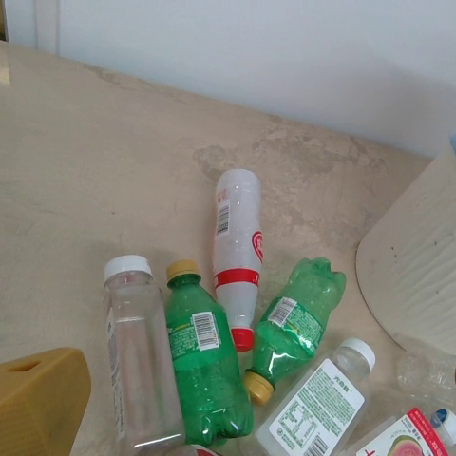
Does the width of the white bottle at (238, 239) exceed 12 centimetres?
No.

For this photo, is the white bottle at (238, 239) or the label at (309, 427) closer to the camera?
The label is nearer the lens.

How far into the scene is the crushed green bottle at (290, 332), counting from the camera?
34.8 centimetres or so.

